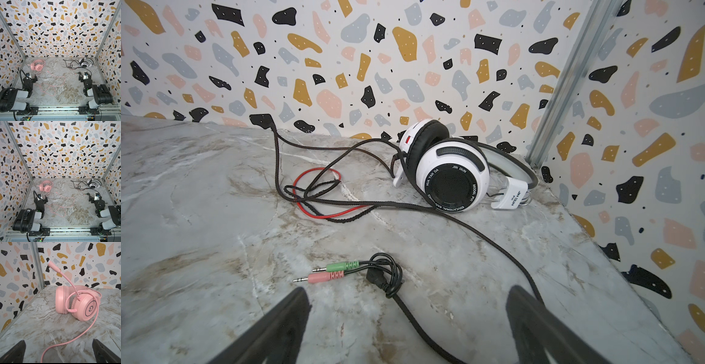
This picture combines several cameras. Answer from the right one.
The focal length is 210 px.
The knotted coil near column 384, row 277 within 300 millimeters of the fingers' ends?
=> yep
